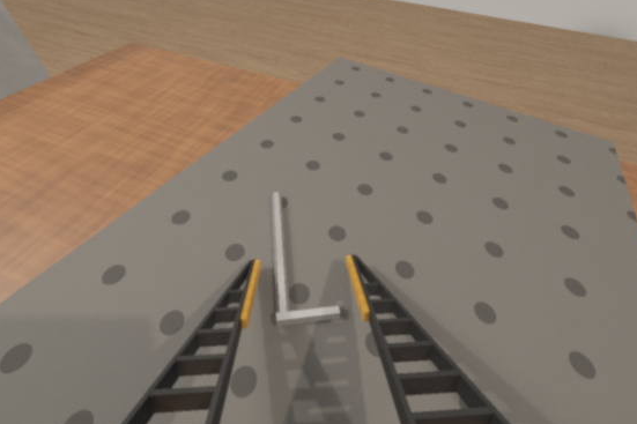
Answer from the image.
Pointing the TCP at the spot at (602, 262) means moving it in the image down.
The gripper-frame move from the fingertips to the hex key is 11 millimeters left, 5 millimeters down and 7 millimeters back.
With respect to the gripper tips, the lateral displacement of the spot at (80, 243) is 121 millimeters left.
